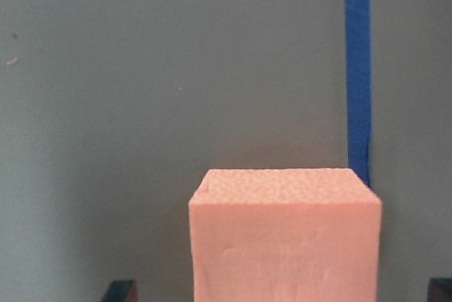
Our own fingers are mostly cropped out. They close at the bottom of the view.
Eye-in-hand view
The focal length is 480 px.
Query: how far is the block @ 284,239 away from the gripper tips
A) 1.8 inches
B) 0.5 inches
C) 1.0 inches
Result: C
